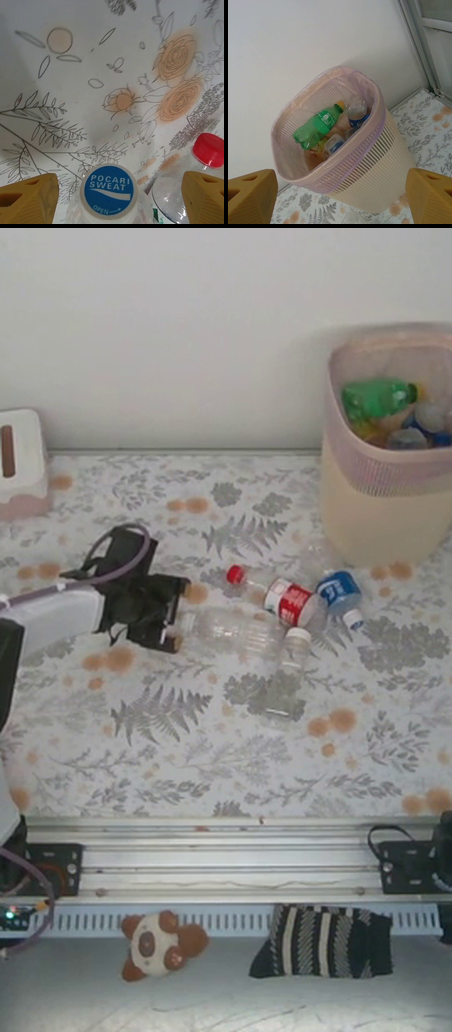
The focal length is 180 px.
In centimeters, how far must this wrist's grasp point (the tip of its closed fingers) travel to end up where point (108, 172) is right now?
0.8

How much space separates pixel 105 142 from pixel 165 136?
6.5 centimetres

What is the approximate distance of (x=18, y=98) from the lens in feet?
0.236

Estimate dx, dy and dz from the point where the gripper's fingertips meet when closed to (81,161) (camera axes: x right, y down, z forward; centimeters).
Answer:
(-2.4, -0.2, 2.9)

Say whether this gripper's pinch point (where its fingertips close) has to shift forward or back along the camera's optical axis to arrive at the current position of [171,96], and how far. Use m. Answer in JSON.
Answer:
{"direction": "forward", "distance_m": 0.030}

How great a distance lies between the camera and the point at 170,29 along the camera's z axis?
0.280 feet

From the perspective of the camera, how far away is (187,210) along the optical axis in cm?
8.7

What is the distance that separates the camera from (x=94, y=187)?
91 millimetres

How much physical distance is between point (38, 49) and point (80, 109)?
3.6 centimetres

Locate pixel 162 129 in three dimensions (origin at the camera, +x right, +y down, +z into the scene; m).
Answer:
(0.041, 0.014, 0.149)

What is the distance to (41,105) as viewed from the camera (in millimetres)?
79

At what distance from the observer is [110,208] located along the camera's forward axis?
0.278ft

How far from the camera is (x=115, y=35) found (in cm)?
7.4

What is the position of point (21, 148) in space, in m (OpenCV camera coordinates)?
(-0.044, 0.018, 0.090)

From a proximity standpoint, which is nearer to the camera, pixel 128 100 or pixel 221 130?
pixel 128 100

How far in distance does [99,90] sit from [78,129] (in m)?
0.026

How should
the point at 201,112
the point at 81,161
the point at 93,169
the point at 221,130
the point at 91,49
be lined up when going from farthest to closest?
the point at 221,130
the point at 201,112
the point at 81,161
the point at 93,169
the point at 91,49

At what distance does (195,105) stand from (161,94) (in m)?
0.052

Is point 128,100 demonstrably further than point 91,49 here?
Yes

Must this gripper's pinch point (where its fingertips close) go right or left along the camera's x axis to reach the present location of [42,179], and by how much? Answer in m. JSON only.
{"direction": "left", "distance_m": 0.035}

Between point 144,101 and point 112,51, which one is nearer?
point 112,51

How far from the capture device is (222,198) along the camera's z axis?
6.3cm

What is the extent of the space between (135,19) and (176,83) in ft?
0.185

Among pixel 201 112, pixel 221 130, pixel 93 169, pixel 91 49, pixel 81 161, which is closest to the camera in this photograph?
pixel 91 49

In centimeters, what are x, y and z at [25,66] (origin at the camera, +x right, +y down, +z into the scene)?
(-3.0, -1.6, 6.5)

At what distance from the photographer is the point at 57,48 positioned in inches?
2.61
